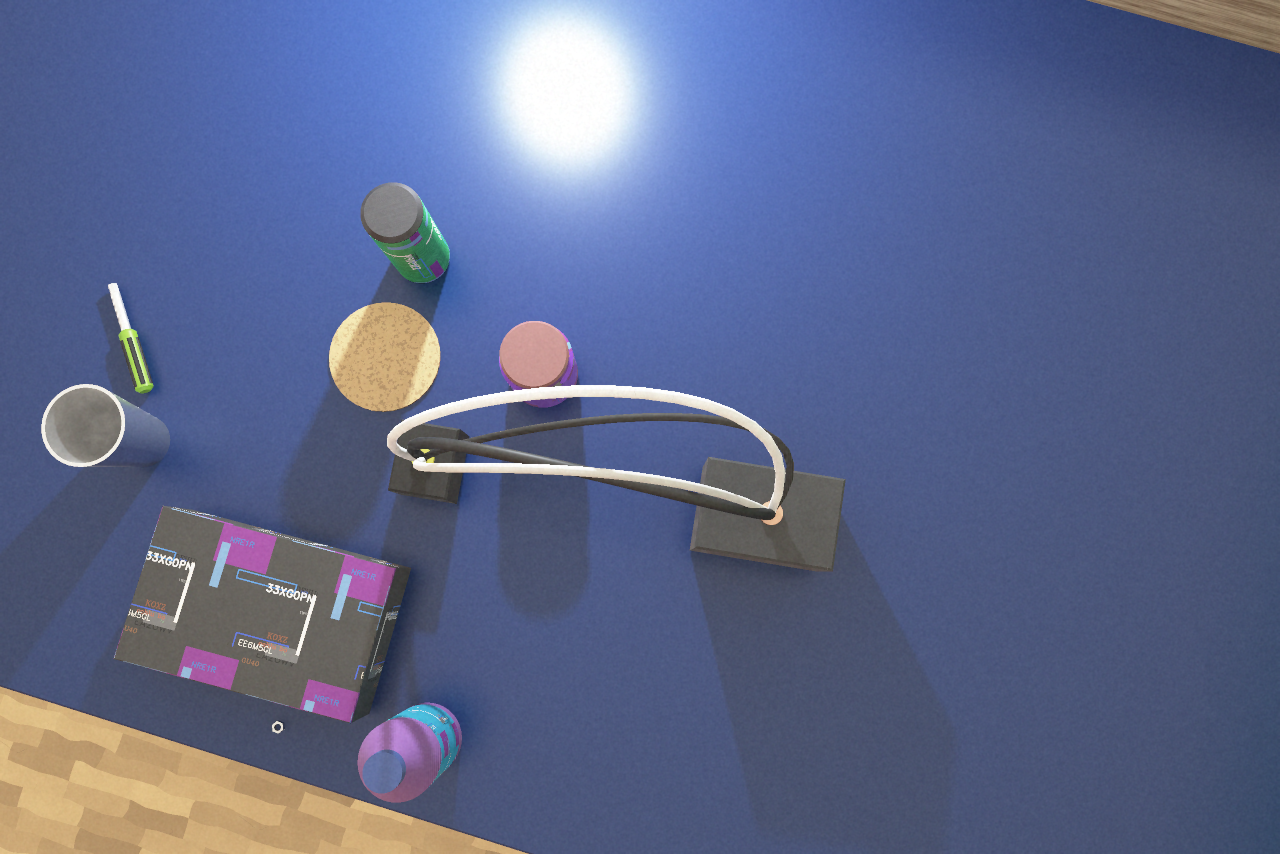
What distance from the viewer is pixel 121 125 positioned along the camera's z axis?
1.045 meters

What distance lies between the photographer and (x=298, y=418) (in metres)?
1.005

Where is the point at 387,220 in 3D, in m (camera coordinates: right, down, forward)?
(-0.211, -0.172, 0.892)

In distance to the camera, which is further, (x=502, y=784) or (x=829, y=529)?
(x=502, y=784)

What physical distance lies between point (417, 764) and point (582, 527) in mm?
262

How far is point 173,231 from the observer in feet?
3.379

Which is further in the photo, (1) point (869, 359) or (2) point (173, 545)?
(1) point (869, 359)

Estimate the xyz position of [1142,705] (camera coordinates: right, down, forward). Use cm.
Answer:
(45.5, 25.2, 96.7)

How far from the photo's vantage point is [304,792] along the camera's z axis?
1.610 meters

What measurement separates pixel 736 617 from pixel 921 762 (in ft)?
0.686

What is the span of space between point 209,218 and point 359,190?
147 millimetres

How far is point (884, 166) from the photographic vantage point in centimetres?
103.7

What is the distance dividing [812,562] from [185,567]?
0.538 metres

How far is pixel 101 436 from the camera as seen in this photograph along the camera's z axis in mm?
971

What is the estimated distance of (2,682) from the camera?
3.192ft

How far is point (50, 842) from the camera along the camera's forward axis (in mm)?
1601

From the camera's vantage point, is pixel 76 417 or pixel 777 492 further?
pixel 76 417
